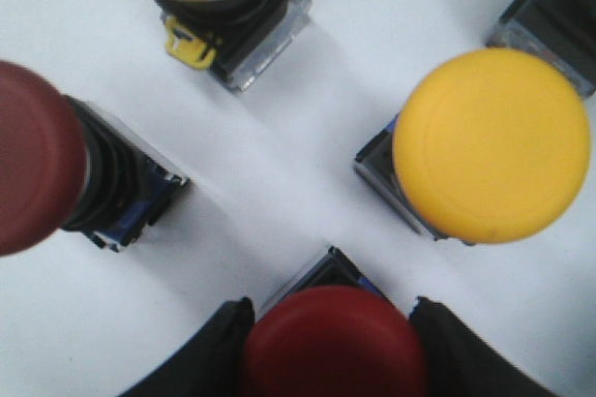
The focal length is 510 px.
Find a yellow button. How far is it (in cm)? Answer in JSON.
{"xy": [493, 134], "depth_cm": 9.8}
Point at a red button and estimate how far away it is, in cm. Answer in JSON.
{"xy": [42, 144], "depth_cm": 9.5}
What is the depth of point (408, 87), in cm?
17.4
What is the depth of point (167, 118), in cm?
17.1
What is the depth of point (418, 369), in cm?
10.3
